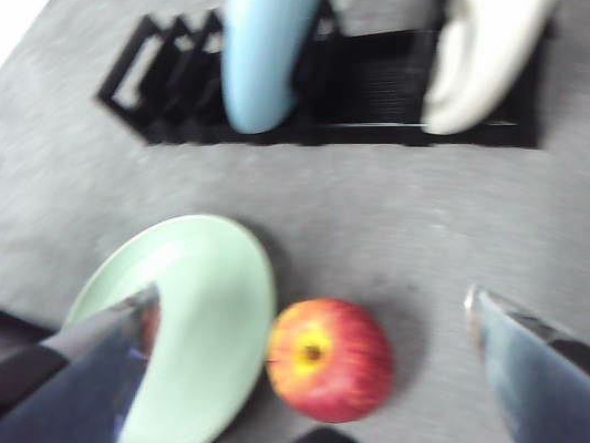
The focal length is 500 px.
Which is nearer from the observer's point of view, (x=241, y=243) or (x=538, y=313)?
(x=538, y=313)

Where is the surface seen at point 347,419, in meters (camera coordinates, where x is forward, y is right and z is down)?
(0.279, 0.029, 0.109)

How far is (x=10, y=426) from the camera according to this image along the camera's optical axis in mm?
79

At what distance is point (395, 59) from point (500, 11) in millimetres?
214

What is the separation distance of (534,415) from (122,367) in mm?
88

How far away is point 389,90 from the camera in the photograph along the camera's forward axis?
1.390 feet

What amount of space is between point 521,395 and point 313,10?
36.4 centimetres

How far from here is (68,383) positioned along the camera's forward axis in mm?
92

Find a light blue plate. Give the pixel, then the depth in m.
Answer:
[269, 28], 0.316 m

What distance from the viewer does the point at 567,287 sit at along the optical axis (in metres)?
0.295

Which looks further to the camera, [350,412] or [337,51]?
[337,51]

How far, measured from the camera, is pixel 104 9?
2.506 feet

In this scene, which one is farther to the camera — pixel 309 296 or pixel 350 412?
pixel 309 296

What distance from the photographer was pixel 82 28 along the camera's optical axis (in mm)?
766

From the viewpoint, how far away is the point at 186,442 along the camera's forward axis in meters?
0.350

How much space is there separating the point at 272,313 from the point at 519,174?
0.649 feet

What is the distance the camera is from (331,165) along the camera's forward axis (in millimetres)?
422

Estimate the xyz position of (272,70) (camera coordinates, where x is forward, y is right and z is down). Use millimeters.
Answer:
(345, -15, -105)
